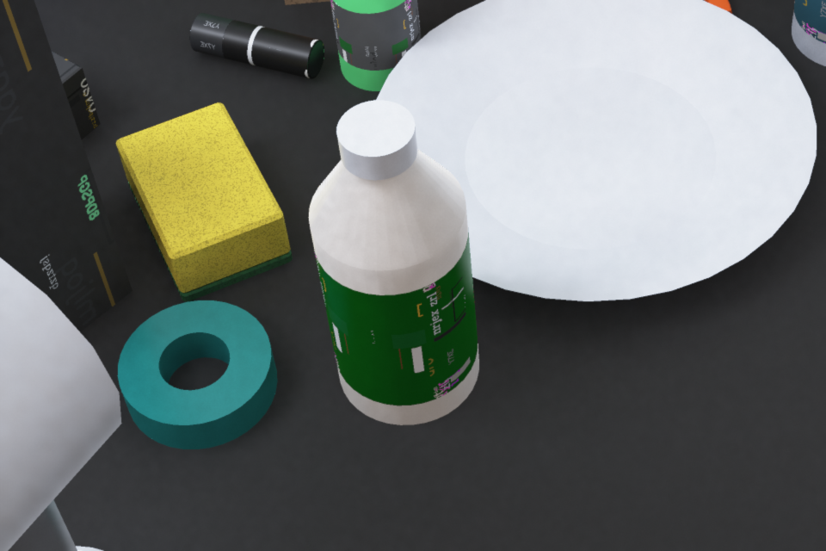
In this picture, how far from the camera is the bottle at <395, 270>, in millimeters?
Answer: ~641 mm
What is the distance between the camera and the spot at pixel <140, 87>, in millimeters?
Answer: ~875 mm
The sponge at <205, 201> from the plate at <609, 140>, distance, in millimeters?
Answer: ~203 mm
